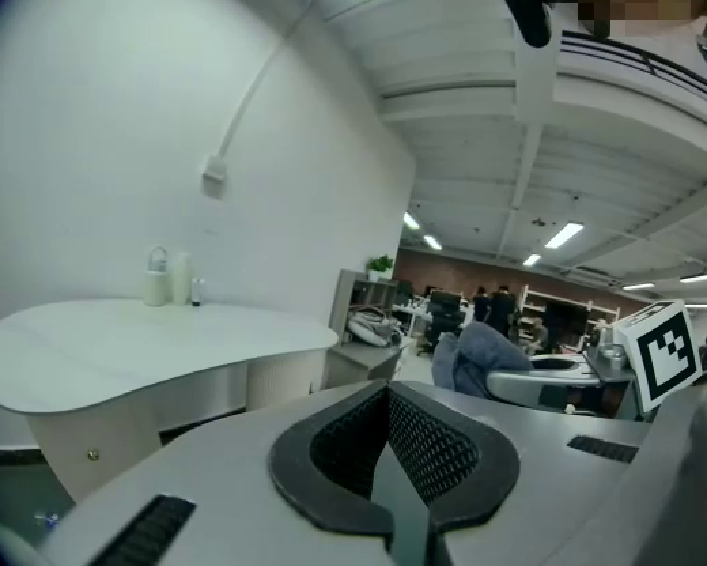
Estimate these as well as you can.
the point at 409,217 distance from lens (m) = 3.6
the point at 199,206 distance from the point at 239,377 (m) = 0.9
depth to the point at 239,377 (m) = 1.0
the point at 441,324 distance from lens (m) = 3.3
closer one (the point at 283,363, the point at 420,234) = point at 283,363
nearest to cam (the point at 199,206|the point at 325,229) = point at 199,206
